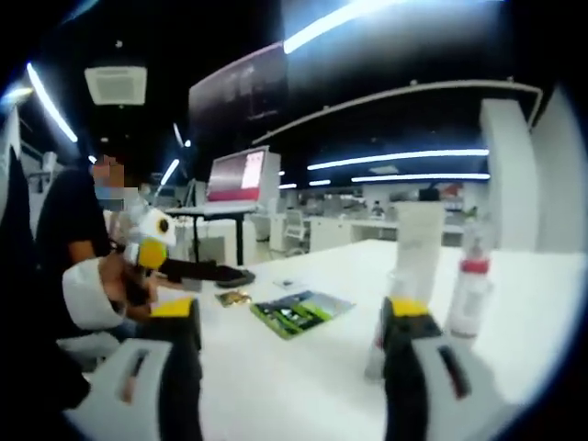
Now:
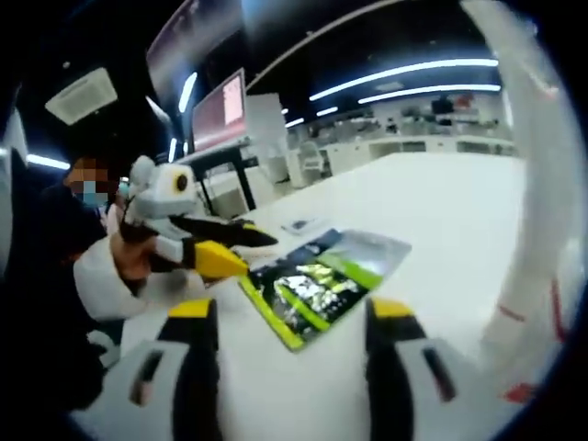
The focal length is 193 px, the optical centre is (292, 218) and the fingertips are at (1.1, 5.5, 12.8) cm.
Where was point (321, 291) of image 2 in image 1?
[299, 317]
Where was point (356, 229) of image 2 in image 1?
[326, 293]
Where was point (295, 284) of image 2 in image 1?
[284, 313]
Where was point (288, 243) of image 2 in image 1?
[277, 293]
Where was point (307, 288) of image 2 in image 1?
[292, 315]
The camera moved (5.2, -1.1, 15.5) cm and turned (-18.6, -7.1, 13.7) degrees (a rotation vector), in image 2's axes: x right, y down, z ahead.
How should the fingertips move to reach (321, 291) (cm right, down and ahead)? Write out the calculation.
Same point in image 1: (299, 317)
Lens distortion: too large to triangulate
Depth by eye ≈ 16.6 cm
Right of the camera ≈ 2.7 cm
Down from the camera ≈ 6.7 cm
From the fingertips = (right, down, depth) − fingertips = (2.7, 6.7, 16.6) − (1.1, 5.5, 12.8) = (1.6, 1.2, 3.8) cm
Between the fingers? no
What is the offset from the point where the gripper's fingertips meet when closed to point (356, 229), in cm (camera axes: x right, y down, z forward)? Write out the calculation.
Same point in image 1: (326, 293)
Lens distortion: too large to triangulate
Depth by eye ≈ 26.1 cm
Right of the camera ≈ 9.1 cm
Down from the camera ≈ 1.6 cm
From the fingertips = (right, down, depth) − fingertips = (9.1, 1.6, 26.1) − (1.1, 5.5, 12.8) = (8.0, -3.9, 13.3) cm
Between the fingers? no
